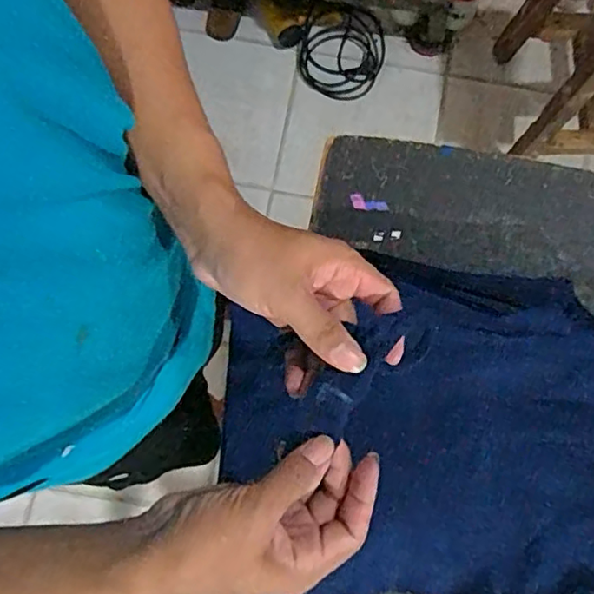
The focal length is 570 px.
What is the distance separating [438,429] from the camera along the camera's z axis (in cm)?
62.4

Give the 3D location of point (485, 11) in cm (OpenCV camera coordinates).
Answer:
(54.2, -81.8, 154.8)

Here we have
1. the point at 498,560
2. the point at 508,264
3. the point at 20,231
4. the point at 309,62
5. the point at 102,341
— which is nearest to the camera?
the point at 20,231

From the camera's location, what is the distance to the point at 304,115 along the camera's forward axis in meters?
1.542

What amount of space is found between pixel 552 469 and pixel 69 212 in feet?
1.759

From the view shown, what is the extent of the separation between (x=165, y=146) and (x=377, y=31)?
132.0 cm

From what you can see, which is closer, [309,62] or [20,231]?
[20,231]

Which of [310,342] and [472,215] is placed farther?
[472,215]

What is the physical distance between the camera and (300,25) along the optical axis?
1467 mm

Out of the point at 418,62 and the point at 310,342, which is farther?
the point at 418,62

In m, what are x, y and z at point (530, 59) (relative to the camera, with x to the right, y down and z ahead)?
(0.642, -0.654, 1.488)

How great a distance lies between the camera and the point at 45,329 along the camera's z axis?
0.311 meters

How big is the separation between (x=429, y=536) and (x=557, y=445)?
0.165m

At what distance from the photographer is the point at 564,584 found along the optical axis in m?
0.578

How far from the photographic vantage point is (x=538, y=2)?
1.175m

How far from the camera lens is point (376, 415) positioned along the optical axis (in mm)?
636

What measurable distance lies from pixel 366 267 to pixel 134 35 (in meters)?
0.215

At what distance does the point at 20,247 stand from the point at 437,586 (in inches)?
20.31

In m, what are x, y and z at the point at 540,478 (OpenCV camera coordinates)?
(0.257, 0.190, 0.599)

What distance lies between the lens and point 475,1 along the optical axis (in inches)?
53.13

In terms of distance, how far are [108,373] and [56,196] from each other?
127 millimetres

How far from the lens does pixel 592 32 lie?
1.256m

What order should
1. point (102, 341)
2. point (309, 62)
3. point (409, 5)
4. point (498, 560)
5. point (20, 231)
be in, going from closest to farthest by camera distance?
point (20, 231), point (102, 341), point (498, 560), point (409, 5), point (309, 62)
